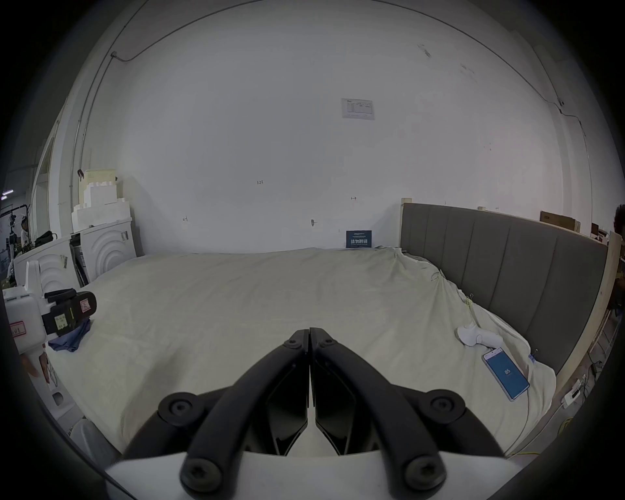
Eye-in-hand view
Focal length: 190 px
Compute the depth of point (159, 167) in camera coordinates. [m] around 1.067m
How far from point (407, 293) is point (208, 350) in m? around 0.608m
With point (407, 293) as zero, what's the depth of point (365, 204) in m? around 0.595m
